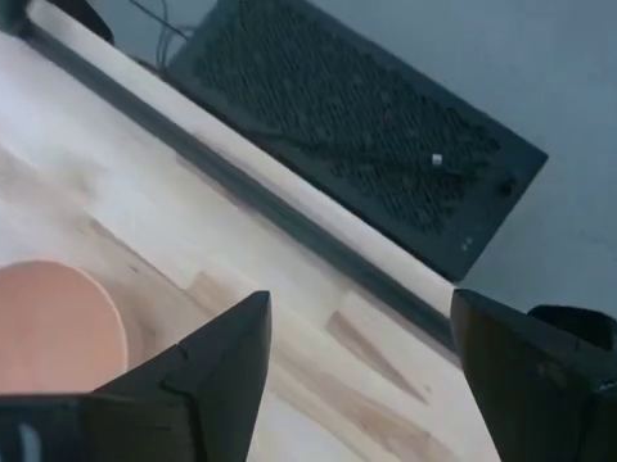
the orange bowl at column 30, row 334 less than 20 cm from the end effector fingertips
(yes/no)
No.
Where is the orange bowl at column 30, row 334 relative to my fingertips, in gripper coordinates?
27.4 cm left, 16.1 cm down and 22.0 cm forward.
